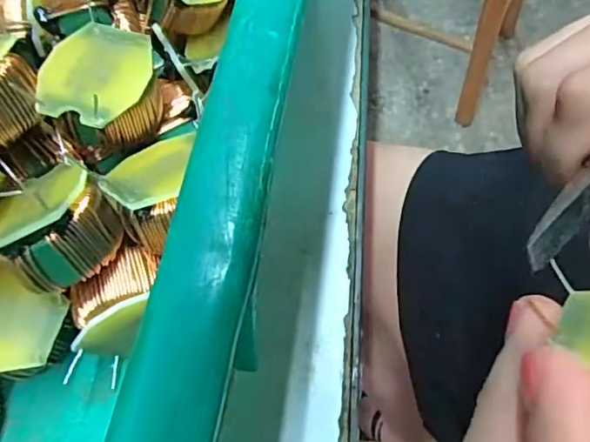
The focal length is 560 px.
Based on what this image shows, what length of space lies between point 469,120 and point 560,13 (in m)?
0.403

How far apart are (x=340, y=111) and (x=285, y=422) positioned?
0.343 feet

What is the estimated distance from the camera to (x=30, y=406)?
144mm

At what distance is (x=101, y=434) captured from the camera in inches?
5.61

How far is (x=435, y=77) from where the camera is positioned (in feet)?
3.842

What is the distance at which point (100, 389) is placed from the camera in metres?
0.147

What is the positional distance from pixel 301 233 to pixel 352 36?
8.7cm

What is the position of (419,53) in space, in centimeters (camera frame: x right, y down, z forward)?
(26.5, -35.5, 118.5)

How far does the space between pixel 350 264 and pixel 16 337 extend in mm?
92

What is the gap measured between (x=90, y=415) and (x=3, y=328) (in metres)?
0.031

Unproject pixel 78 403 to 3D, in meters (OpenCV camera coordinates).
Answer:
(-0.056, 0.047, 0.145)

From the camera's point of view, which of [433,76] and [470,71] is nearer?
[470,71]

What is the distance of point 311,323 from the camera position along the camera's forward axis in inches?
6.26

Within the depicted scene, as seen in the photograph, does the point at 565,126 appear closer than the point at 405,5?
Yes

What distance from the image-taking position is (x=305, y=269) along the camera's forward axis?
0.549ft

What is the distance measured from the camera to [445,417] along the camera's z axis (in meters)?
0.390

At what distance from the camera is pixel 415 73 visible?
1.174 m

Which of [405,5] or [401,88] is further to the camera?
[405,5]

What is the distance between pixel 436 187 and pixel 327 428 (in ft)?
1.046

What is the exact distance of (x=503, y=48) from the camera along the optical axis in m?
1.196

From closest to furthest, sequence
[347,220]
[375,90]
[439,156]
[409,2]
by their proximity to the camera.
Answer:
[347,220], [439,156], [375,90], [409,2]

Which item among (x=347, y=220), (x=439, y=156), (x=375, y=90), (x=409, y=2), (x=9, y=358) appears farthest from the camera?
(x=409, y=2)

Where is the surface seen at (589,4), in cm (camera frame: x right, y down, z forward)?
(68.0, -49.9, 128.9)
